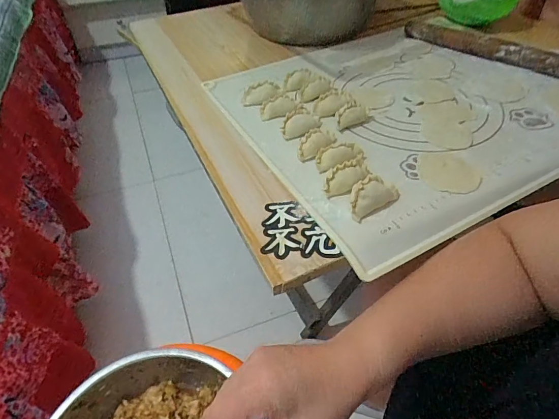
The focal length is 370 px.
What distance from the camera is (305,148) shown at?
43.2cm

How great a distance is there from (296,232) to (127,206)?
3.293 feet

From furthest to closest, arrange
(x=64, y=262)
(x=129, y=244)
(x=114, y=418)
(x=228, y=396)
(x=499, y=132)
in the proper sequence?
(x=129, y=244), (x=64, y=262), (x=499, y=132), (x=114, y=418), (x=228, y=396)

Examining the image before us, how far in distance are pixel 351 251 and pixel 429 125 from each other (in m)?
0.231

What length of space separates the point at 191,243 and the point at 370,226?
0.793m

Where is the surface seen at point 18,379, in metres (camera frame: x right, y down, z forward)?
(-0.368, 0.240, 0.529)

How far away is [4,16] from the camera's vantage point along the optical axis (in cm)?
98.9

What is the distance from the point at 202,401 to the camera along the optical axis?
17.50 inches

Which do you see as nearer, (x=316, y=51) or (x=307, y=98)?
(x=307, y=98)

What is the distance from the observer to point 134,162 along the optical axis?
1.661m

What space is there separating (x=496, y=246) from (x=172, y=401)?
37.8 cm

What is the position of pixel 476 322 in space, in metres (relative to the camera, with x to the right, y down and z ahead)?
(0.163, 0.093, 0.310)

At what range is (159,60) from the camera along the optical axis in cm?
59.2

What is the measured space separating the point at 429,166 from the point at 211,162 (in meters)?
0.249

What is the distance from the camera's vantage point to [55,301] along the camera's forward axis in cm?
76.2

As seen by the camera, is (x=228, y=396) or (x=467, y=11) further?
(x=467, y=11)

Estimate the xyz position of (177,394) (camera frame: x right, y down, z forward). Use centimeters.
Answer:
(-12.2, 22.0, 44.5)

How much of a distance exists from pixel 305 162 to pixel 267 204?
7.7 centimetres

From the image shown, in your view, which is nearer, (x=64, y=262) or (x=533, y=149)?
(x=533, y=149)

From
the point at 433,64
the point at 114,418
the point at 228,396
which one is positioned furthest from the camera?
the point at 433,64

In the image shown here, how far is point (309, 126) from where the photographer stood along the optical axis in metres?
0.473

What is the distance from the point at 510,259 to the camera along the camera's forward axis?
32.3cm

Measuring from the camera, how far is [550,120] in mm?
474
